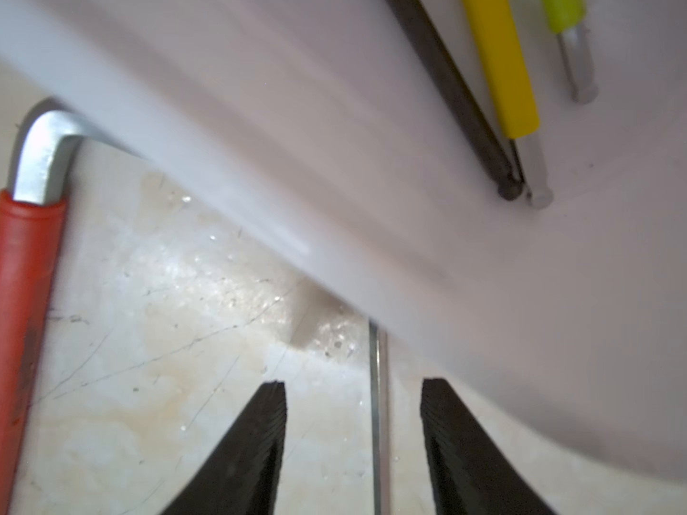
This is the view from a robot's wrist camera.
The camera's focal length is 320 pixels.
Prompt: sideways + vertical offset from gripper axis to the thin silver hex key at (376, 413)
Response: right by 1.0 cm, down by 2.3 cm

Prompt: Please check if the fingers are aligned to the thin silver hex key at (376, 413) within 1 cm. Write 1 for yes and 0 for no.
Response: 0

